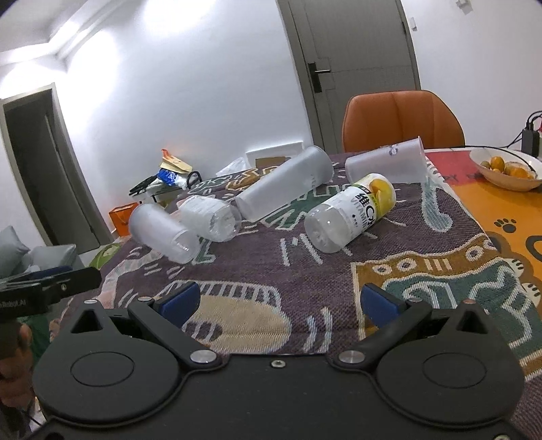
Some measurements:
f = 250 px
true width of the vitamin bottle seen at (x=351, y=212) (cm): 6
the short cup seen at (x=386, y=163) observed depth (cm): 41
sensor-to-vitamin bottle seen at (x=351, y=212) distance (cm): 29
